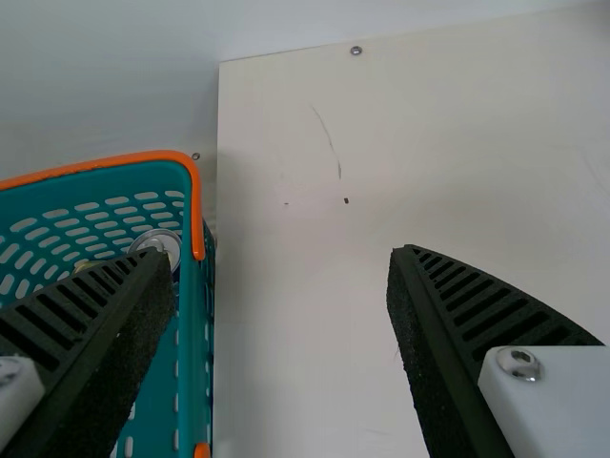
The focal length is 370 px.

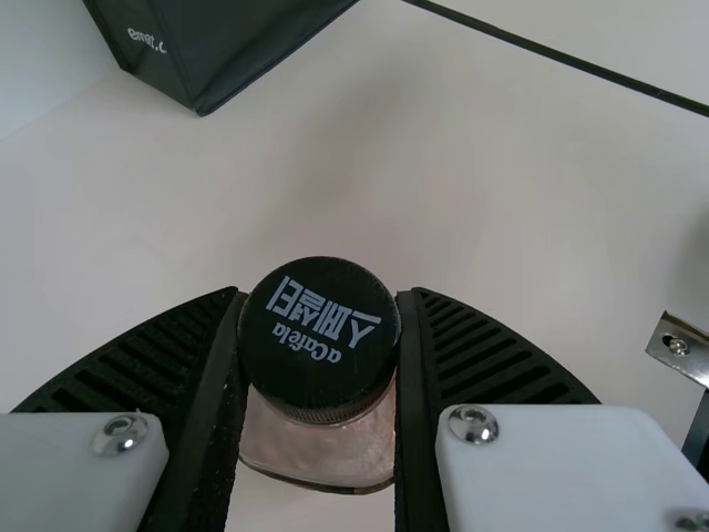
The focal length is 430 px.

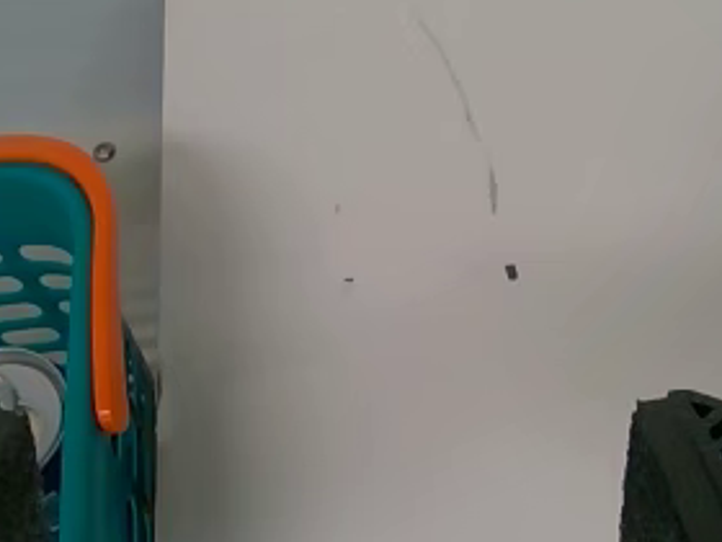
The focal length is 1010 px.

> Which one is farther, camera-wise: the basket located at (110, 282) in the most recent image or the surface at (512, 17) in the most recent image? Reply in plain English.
The farther one is the surface at (512, 17) in the most recent image.
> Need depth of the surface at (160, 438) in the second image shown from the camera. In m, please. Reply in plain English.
The depth is 0.069 m.
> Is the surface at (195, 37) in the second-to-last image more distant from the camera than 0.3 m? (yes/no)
yes
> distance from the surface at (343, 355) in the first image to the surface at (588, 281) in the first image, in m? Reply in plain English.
Close to 0.208 m.
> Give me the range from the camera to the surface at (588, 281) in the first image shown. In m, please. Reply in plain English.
The surface at (588, 281) in the first image shown sits about 0.300 m away.
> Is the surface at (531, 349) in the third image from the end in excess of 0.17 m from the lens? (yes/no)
no
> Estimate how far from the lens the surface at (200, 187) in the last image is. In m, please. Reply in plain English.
The surface at (200, 187) in the last image sits about 0.394 m away.
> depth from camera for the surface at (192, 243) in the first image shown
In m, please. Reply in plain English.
0.280 m or so.
